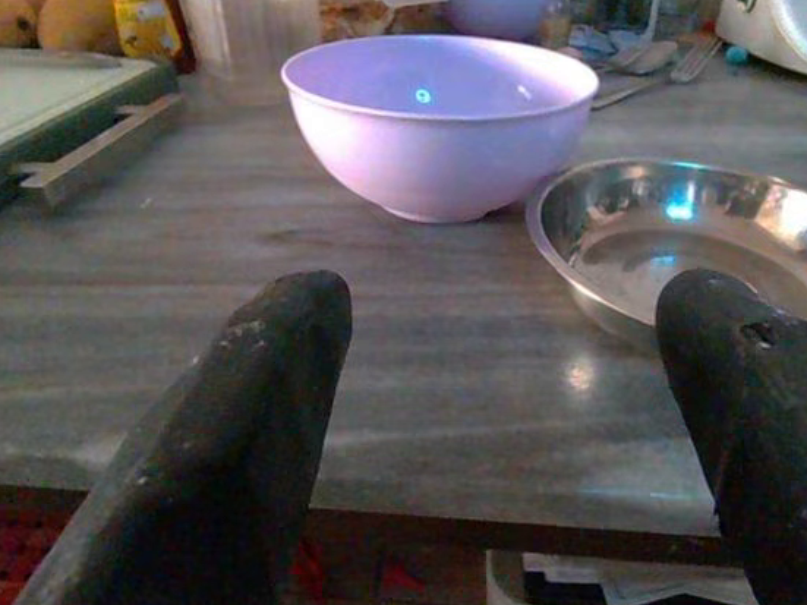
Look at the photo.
How wide does the hand have to open to take the lilac plastic bowl at (441, 129)?
=> Roughly 116 mm
